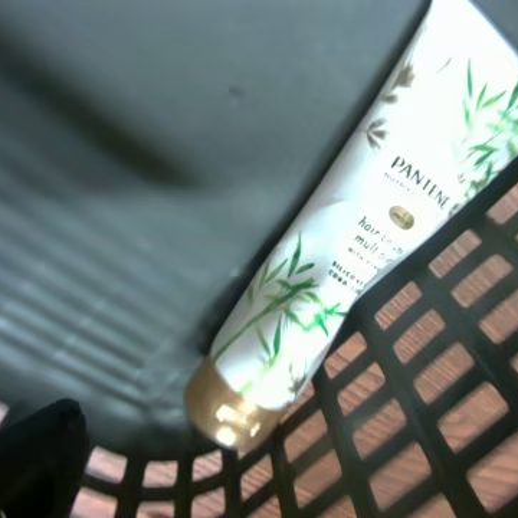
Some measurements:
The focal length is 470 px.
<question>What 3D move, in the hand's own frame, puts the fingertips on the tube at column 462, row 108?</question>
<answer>right by 5.7 cm; up by 4.4 cm; forward by 12.6 cm</answer>
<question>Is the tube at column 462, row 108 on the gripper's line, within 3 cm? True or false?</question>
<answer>false</answer>
